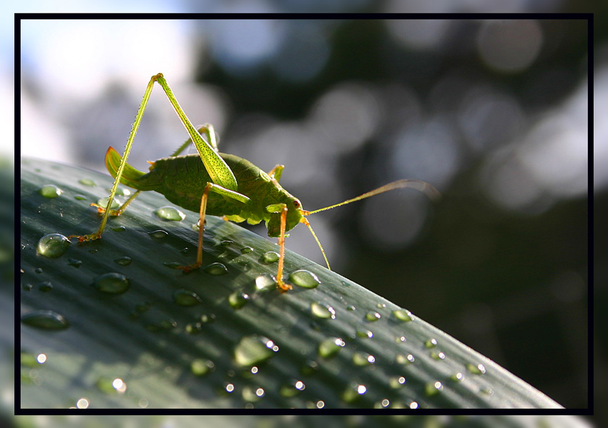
What's the z-distance of the spot at pixel (428, 366) from the camera, in inches? Roughly is fine.
1 inch
how far away is the spot at pixel (249, 186) from the camera in this shot
I need it in inches. Roughly is fine.
2 inches
What's the distance from my viewpoint to the spot at pixel (224, 359)?
a. 2 inches b. 1 inch
b
How far would I have to move to get from the spot at pixel (89, 328) to the green bush cricket at (217, 184) in a straight line, in inches? Roughly is fine.
1 inch
